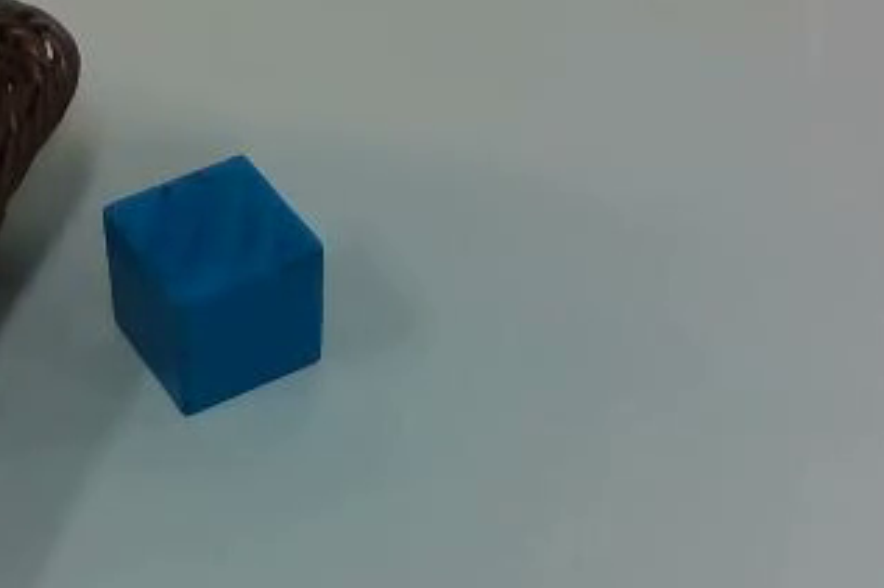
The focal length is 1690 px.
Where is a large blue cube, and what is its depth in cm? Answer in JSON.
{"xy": [213, 254], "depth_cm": 48.4}
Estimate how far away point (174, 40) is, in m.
0.63
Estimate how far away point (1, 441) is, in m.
0.51
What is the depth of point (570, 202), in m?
0.57
